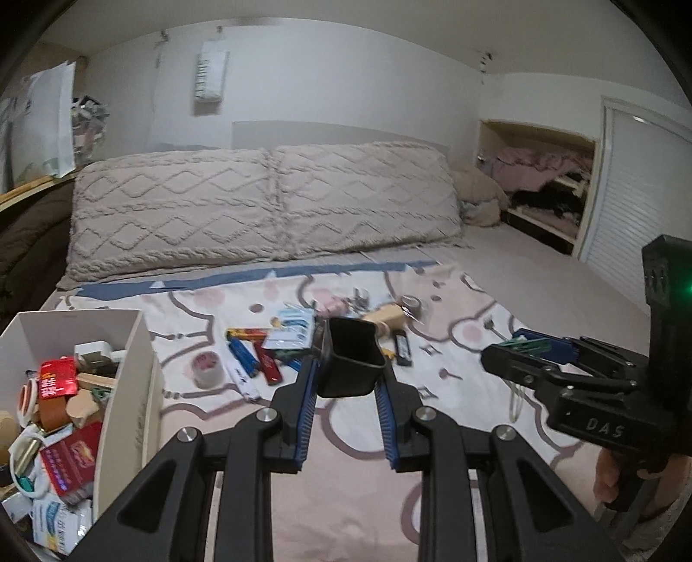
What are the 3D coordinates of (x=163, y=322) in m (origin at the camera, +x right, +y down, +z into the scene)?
(-0.316, 0.044, 0.390)

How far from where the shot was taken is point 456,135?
1238mm

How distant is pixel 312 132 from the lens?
3.398ft

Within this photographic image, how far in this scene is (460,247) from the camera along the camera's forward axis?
0.881 metres

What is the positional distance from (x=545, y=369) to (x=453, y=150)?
1.572 meters

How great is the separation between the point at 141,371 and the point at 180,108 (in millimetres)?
1144

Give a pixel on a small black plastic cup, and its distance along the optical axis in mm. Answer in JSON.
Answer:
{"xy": [350, 362], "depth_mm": 95}

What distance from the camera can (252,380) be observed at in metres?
0.327

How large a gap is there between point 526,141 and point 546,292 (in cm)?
123.3

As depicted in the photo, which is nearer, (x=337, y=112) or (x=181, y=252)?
(x=181, y=252)

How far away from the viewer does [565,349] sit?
142 mm

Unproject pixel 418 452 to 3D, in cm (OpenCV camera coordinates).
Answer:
(2.1, 4.4, 6.4)

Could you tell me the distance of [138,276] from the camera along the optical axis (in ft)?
1.707

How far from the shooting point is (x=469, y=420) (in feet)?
0.929

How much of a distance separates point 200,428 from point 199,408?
0.032 meters

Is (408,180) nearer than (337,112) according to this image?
Yes

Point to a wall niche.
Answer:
[539, 190]

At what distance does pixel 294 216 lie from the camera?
2.405 feet

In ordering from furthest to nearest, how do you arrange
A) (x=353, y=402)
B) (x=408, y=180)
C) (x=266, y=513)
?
1. (x=408, y=180)
2. (x=353, y=402)
3. (x=266, y=513)

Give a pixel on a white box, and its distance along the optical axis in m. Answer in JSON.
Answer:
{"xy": [125, 388], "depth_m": 0.171}
